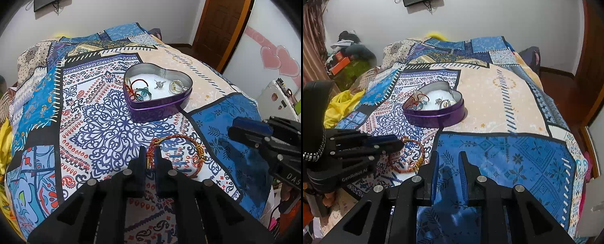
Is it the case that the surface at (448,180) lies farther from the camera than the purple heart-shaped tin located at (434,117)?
No.
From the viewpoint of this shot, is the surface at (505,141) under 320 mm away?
Yes.
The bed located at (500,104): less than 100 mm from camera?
No.
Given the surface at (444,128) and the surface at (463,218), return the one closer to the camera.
The surface at (463,218).
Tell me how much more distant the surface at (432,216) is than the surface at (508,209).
43 mm.
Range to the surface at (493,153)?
137 mm.
